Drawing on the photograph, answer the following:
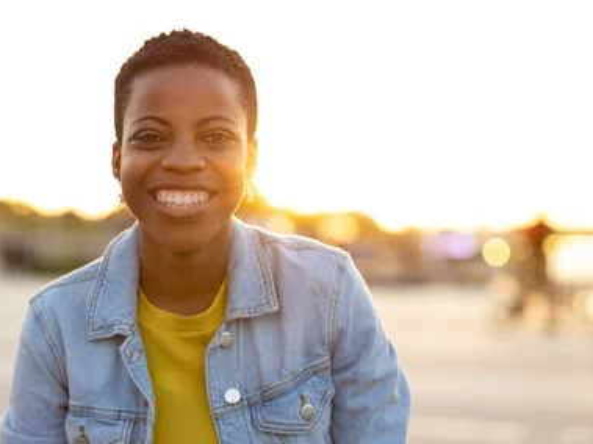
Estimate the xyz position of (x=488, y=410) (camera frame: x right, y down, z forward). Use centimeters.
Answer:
(153, 150, 717)

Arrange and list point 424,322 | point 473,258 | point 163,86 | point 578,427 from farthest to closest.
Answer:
point 473,258 > point 424,322 > point 578,427 > point 163,86

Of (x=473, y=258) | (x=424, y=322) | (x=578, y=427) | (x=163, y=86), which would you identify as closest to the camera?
(x=163, y=86)

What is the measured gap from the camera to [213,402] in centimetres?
197

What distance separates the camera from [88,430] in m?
1.95

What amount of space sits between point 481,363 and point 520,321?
5671 millimetres

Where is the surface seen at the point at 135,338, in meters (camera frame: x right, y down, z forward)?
(-0.36, 0.26, 2.00)

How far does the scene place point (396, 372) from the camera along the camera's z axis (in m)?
2.08

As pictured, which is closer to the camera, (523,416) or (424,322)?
(523,416)

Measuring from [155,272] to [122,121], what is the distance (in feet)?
1.20

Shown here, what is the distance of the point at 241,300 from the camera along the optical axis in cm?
204

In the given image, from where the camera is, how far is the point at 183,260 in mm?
2082

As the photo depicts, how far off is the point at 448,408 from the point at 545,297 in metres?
8.25

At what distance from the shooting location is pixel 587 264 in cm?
2450

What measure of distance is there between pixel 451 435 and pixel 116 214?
30.2 meters

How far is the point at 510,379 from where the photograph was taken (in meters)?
8.89

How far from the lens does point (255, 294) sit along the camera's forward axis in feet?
6.74

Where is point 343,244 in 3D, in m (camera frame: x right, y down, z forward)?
(1.63, 0.79, 31.26)

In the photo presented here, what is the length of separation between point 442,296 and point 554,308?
11.7 m

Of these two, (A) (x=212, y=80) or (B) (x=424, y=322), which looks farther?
(B) (x=424, y=322)

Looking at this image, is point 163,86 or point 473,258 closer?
point 163,86

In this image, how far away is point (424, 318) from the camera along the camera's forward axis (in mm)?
17082

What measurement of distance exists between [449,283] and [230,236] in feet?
99.6
